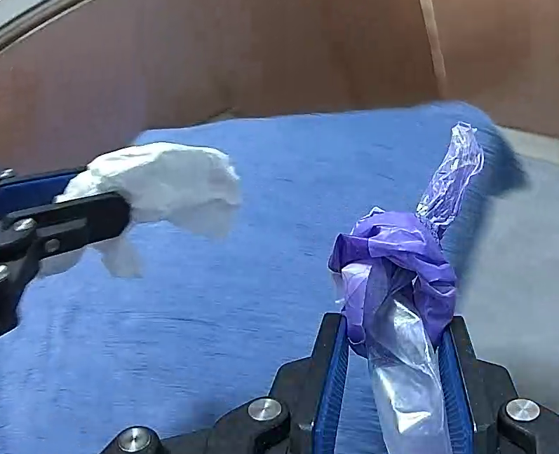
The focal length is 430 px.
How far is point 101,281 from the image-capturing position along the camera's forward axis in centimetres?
39.2

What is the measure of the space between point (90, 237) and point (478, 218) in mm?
249

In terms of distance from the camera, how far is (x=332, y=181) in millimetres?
362

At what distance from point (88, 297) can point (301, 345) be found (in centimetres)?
24.0

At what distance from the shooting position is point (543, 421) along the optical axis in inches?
2.50

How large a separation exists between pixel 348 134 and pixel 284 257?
171 millimetres

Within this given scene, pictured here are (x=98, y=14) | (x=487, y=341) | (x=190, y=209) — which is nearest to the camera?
(x=190, y=209)

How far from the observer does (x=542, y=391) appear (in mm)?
561

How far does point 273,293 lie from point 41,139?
1.882 feet

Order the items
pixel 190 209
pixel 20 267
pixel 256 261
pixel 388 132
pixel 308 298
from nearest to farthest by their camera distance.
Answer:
pixel 20 267 < pixel 190 209 < pixel 308 298 < pixel 256 261 < pixel 388 132

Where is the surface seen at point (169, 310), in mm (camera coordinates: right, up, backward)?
(-85, -61, -316)

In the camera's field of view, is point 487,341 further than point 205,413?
Yes

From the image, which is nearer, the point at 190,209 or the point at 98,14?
the point at 190,209

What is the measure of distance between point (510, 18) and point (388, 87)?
1.147 ft

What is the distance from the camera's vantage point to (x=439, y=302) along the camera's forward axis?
0.10 meters

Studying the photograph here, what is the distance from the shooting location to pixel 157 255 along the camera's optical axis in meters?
0.38

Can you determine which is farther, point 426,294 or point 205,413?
point 205,413

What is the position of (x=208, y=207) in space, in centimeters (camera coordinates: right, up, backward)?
(-2.9, 0.8, -17.7)

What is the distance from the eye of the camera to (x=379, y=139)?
38.9 centimetres

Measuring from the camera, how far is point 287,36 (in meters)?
0.83

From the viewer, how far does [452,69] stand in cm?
104.9

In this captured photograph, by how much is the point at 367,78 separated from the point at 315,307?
0.84 metres

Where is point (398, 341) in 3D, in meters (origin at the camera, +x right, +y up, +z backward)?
(0.030, -0.030, -0.107)
